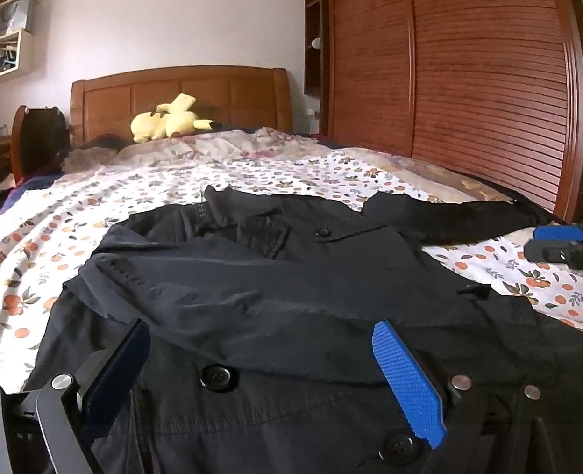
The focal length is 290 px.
**Question:** Depth of point (120, 448) from the viewer?
**Answer:** Depth: 11.5 cm.

**Question:** distance from point (298, 444) to point (78, 352)?
**Answer:** ~18.3 cm

**Question:** For this image, determine the depth of point (298, 444).
**Answer:** 13.6 cm.

**Question:** Quick one: point (483, 200) or point (305, 114), which is farther out from the camera?
**Answer:** The farther one is point (305, 114).

**Question:** Is point (302, 103) out past 100 cm from the camera? True or false?
**Answer:** true

**Question:** Of point (78, 352) and point (211, 427), is the latter farther from the camera? True or false?
**Answer:** false

**Question:** Estimate how far point (483, 200) lies from point (305, 114) in the physical scene.
**Answer:** 174.0 cm

**Question:** In the actual world, point (302, 103) is how far from point (211, 427)?
**Answer:** Around 220.4 cm, point to point.

